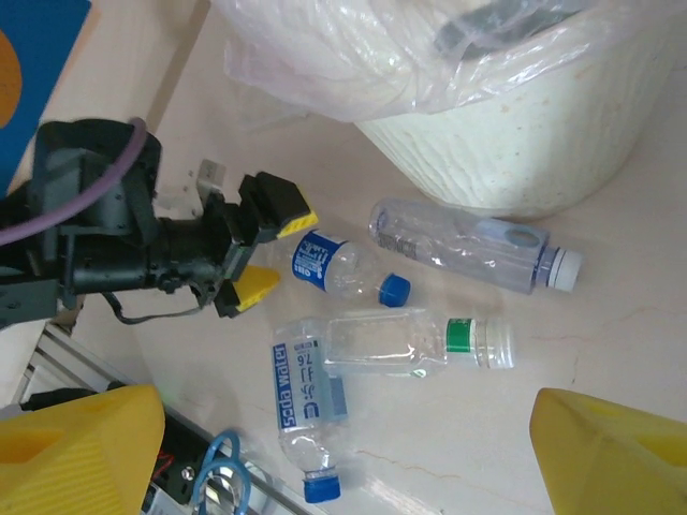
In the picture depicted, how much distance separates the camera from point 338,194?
48.6 cm

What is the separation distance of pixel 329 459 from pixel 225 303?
0.563 ft

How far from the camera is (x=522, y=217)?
36.7 centimetres

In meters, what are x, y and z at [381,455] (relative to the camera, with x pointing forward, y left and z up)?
(0.386, -0.037, -0.182)

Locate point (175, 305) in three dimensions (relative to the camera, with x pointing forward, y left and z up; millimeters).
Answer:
(560, 221, -64)

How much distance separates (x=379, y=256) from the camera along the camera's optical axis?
440 millimetres

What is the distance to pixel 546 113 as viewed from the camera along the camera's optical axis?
0.706 feet

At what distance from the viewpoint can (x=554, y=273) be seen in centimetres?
32.2

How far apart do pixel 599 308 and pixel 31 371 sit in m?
0.795

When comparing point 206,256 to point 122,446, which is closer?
point 122,446

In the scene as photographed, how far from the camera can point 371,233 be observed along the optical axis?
0.407m

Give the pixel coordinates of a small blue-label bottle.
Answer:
[338,268]

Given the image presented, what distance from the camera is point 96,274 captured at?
294 millimetres

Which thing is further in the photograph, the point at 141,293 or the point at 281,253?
the point at 141,293

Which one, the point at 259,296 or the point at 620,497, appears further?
the point at 259,296

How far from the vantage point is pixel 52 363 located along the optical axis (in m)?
0.654

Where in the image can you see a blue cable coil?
(220, 472)

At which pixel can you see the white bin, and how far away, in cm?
(515, 150), 24.9 cm

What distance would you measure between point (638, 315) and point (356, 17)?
0.313 metres

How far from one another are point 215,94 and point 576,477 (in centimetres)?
67.8
